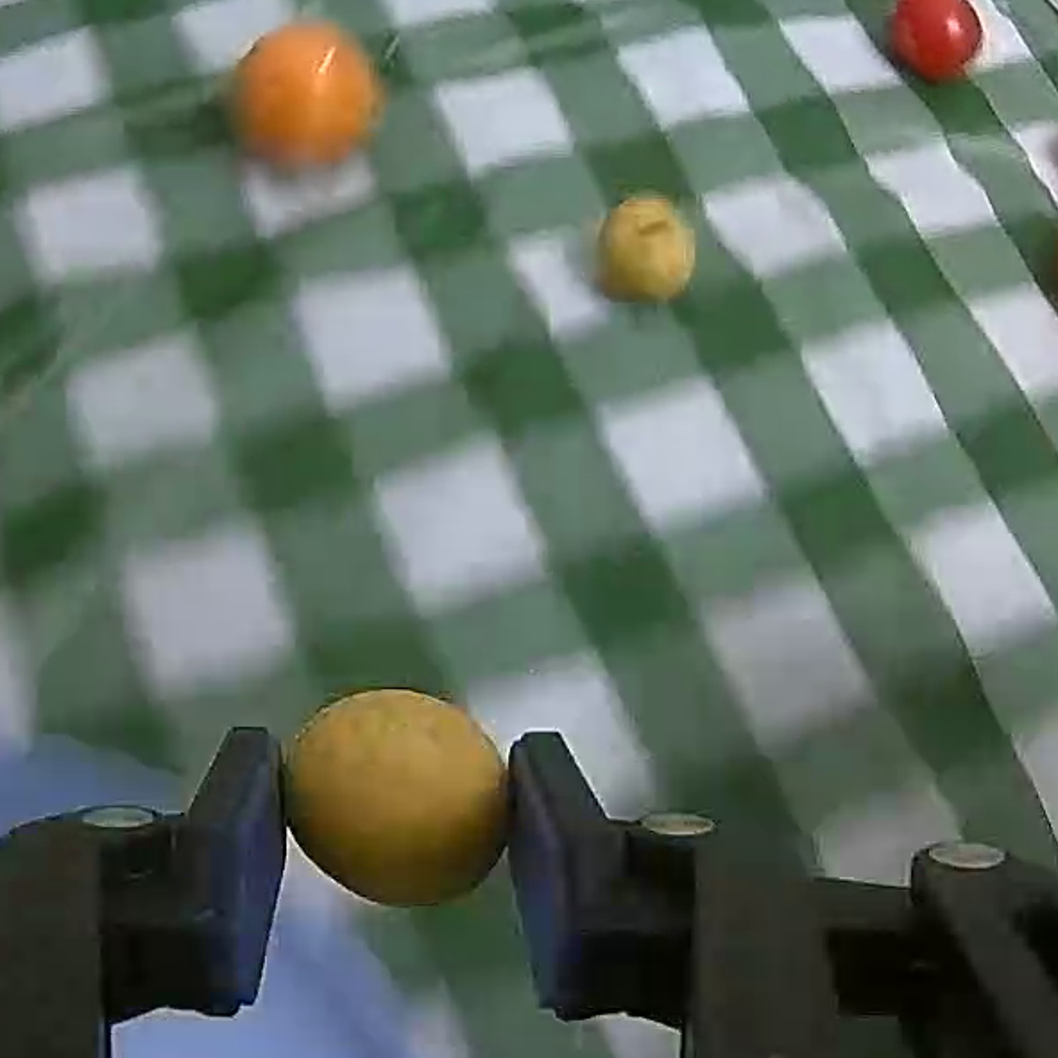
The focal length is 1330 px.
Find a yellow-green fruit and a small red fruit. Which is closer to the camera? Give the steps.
Yellow-green fruit: pixel (394, 783), depth ≈ 12.8 cm
Small red fruit: pixel (940, 33), depth ≈ 38.1 cm
Depths: 12.8 < 38.1
Closer: yellow-green fruit
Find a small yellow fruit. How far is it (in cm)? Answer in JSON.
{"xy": [641, 242], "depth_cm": 33.3}
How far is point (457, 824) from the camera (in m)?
0.128
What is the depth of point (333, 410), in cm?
31.7
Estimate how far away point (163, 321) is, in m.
0.326
